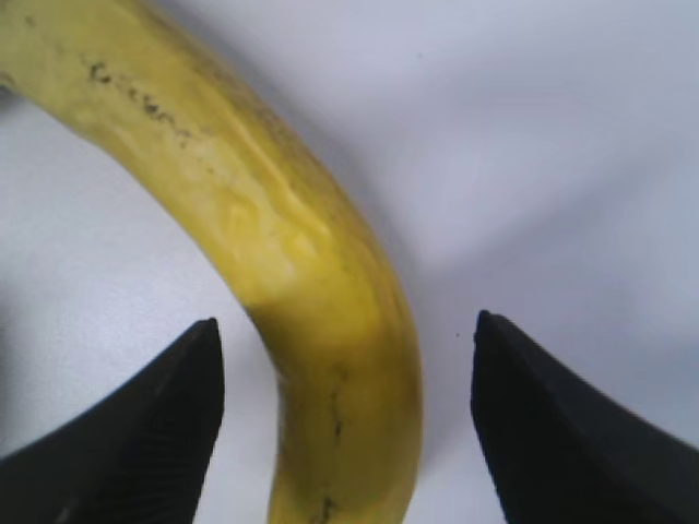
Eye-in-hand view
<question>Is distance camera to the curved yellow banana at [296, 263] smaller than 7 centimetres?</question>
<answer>Nope</answer>
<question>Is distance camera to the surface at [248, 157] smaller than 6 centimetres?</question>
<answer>Nope</answer>
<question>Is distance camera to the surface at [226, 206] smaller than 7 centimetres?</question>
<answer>Nope</answer>
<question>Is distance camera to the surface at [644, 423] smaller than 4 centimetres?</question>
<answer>Nope</answer>
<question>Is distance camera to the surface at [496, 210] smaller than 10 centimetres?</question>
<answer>Nope</answer>
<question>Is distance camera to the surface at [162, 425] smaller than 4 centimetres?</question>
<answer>Nope</answer>
